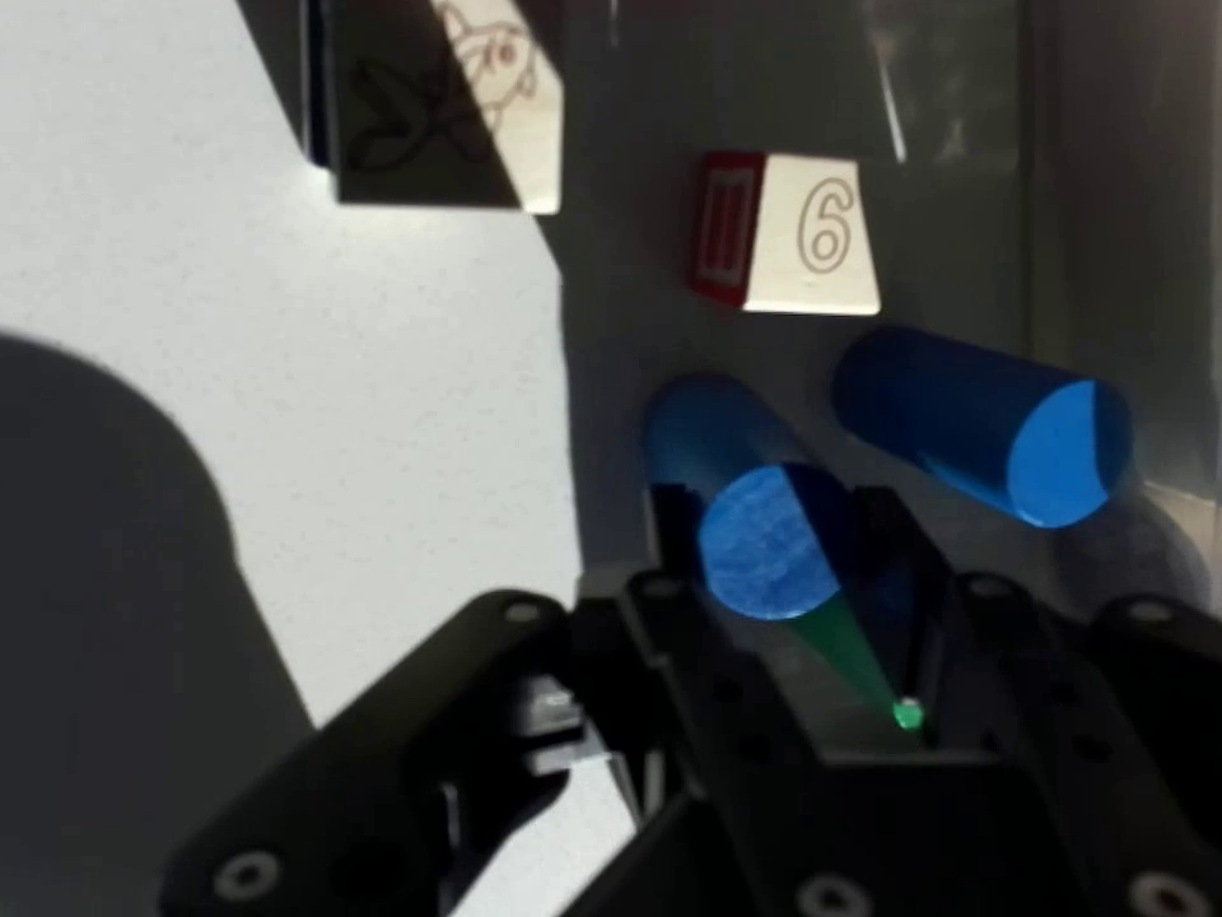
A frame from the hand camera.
Q: If the robot pushed the blue block near (1006, 424) sideways toward the cube near (779, 231), would it push to the right or left, as seen by the camera?
A: left
Q: If I put my fingers on the right side of the blue block near (1006, 424), from the camera's view, are they between the blue block near (1006, 424) and the fish drawing?
A: no
Q: In the camera's view, which way would the fish drawing need to slide to line up with the cube near (779, 231): right or left?
A: right
